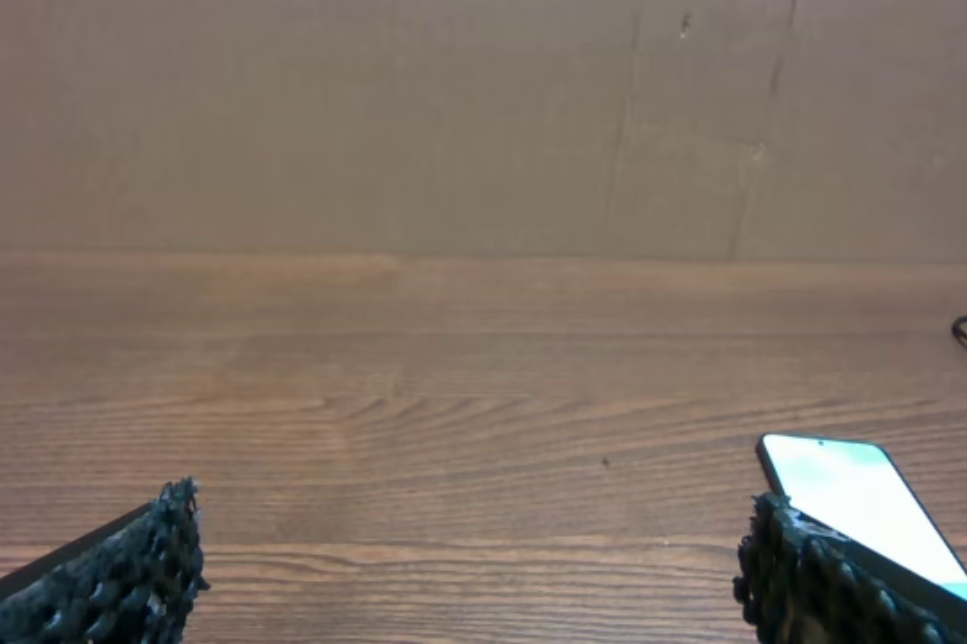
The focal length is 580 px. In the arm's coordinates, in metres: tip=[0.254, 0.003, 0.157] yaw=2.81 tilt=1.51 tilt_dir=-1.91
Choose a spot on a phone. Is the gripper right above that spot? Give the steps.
Phone: pixel (840, 480)
Going straight down, the gripper lands: below the picture
Gap right in the picture ≈ 0.215 m
Gap up in the picture ≈ 0.179 m
Picture right, in the arm's axes = (cos(yaw), sin(yaw)) = (cos(2.81), sin(2.81)) = (-0.946, 0.326)
Picture up, in the arm's axes = (-sin(yaw), cos(yaw)) = (-0.326, -0.946)
Move = gap right · picture right + gap up · picture up = 0.215 · (-0.946, 0.326) + 0.179 · (-0.326, -0.946) = (-0.262, -0.099) m
Goal = tip + move = (0.254, 0.003) + (-0.262, -0.099) = (-0.008, -0.096) m
Length of the move = √((-0.262)² + (-0.099)²) = 0.280 m
Lined up (within 0.02 m)? 0.280 ≥ 0.02, so no
